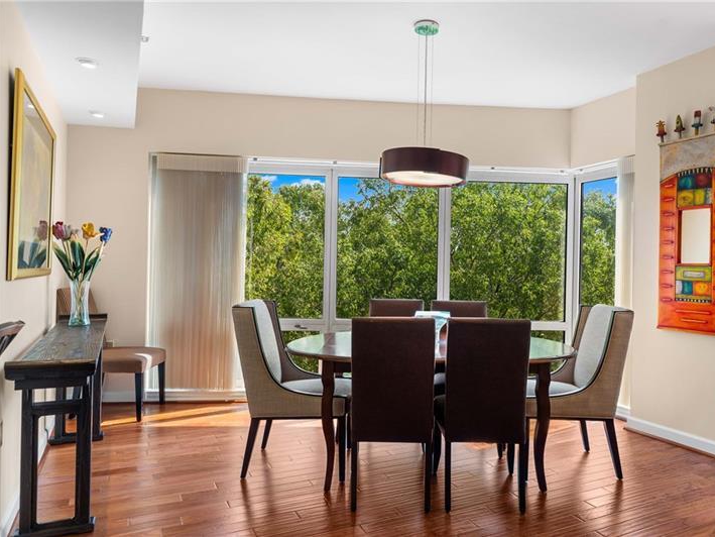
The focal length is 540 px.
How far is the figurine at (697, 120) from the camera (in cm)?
370.0
